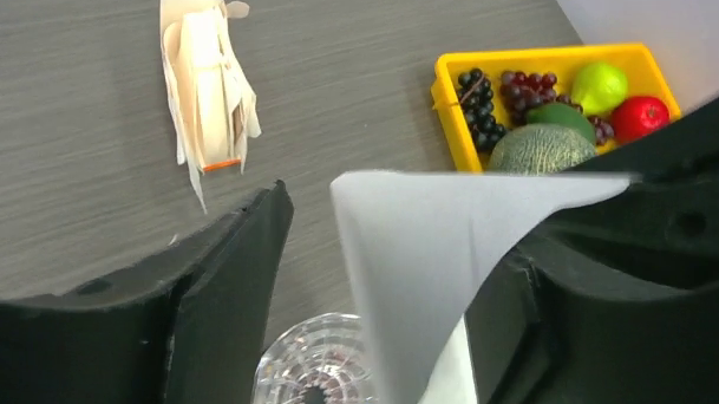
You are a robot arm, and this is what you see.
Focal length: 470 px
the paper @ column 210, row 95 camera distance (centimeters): 44
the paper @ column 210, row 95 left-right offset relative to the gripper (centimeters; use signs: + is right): -15
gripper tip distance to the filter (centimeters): 23
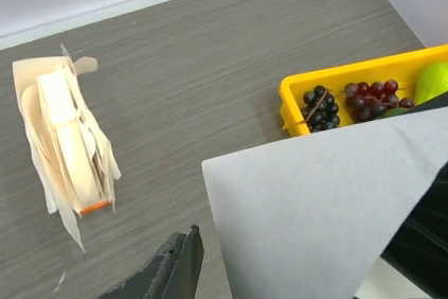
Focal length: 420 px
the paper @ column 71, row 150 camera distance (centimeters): 43
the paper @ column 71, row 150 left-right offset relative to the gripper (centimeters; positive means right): -17
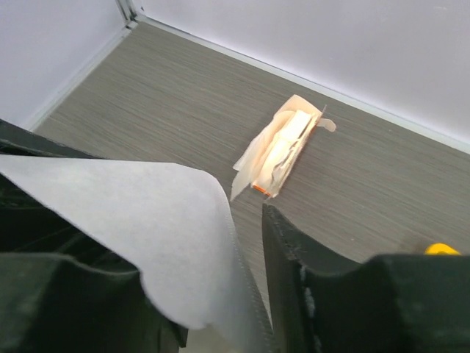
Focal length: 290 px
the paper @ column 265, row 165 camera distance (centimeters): 49
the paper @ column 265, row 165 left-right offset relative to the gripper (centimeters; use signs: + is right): 5
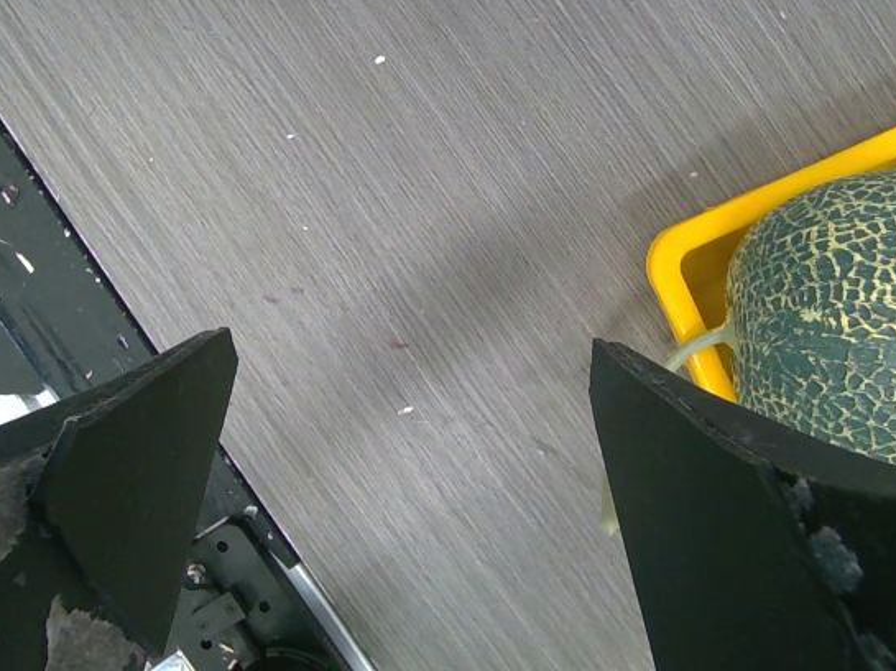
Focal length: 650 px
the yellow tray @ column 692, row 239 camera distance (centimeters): 27
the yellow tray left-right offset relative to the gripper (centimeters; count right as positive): 12
